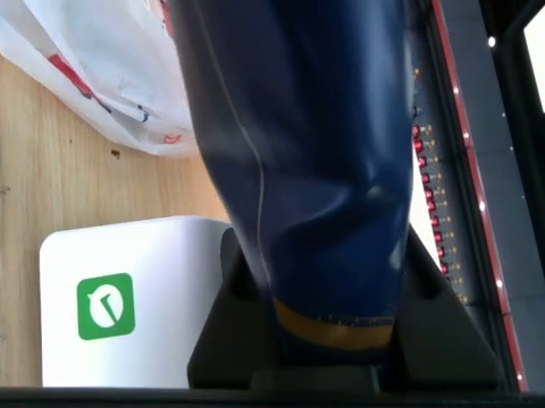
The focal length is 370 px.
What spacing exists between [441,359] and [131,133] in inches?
5.69

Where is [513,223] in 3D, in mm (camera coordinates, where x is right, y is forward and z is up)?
(1648, 2413, -136)

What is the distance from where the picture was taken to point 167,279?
11.2 cm

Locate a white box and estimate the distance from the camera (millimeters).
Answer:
(127, 300), 112 millimeters

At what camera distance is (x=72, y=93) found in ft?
0.448

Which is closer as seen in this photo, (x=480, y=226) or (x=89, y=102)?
(x=89, y=102)

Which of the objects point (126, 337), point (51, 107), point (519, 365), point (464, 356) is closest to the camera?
point (464, 356)

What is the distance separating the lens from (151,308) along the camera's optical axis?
11.1 centimetres

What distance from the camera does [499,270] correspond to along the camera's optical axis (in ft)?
7.349

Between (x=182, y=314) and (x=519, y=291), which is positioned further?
(x=519, y=291)

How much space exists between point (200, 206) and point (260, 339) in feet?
0.657

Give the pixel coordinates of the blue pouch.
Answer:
[308, 159]

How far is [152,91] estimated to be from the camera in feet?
0.536

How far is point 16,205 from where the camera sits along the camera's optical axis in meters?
0.119

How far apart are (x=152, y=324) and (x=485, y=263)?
259.5 cm

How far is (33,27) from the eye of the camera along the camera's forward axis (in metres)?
0.120

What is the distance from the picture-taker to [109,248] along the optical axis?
0.379 ft

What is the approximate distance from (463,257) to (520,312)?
537 mm

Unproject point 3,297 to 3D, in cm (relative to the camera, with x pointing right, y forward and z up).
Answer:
(-7.7, 11.0, -2.7)
